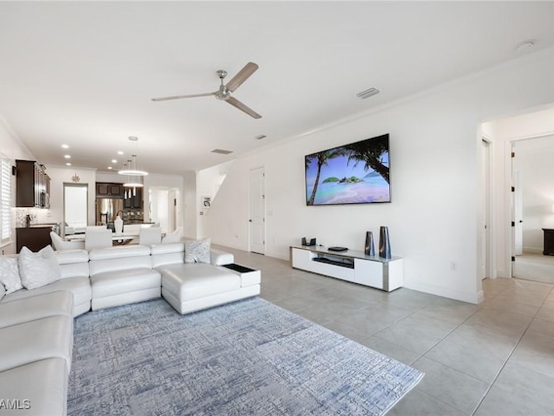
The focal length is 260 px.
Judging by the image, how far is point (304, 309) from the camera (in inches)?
125

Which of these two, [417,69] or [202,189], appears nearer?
[417,69]

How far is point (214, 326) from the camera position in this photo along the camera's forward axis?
270cm

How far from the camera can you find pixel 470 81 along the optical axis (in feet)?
10.8

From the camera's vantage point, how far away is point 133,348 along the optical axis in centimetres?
228

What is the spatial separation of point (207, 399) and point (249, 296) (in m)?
1.81

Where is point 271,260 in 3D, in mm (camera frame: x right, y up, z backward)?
(-128, -1229, -6144)

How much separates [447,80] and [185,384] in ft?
14.1

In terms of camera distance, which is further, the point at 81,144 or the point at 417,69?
the point at 81,144

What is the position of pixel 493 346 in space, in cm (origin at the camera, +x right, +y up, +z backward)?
(190, -122, -231)

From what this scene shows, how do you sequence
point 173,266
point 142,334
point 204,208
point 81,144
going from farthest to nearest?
point 204,208 > point 81,144 > point 173,266 > point 142,334

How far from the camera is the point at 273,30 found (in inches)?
93.0

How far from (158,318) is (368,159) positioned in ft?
12.3

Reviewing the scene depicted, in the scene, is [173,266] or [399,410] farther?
[173,266]

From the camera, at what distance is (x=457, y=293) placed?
343 cm

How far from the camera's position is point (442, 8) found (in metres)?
2.12

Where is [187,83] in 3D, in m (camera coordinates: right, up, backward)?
(-1.13, 1.58, -3.29)

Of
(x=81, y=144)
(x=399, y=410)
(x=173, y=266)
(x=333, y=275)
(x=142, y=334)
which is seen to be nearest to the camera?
(x=399, y=410)

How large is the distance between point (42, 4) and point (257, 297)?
3557 mm

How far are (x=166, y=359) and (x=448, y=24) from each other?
374 centimetres

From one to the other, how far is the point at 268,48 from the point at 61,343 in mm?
2943

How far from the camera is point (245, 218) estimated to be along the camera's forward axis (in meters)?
7.63

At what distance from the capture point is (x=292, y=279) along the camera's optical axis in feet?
14.6
